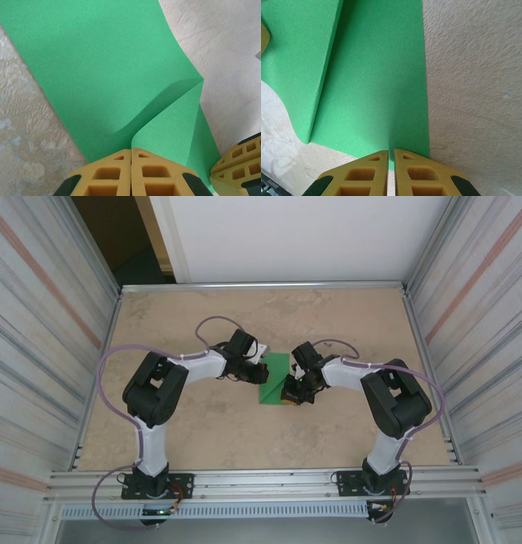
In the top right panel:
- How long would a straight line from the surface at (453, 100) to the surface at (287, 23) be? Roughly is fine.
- 0.08m
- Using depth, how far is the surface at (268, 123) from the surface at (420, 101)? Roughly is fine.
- 0.20m
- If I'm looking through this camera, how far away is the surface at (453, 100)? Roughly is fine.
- 0.06m
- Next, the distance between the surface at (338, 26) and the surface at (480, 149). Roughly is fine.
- 0.07m
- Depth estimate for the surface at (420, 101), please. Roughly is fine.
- 0.07m
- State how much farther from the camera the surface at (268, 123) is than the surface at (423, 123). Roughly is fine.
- 0.12m
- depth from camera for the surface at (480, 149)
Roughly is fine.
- 0.06m
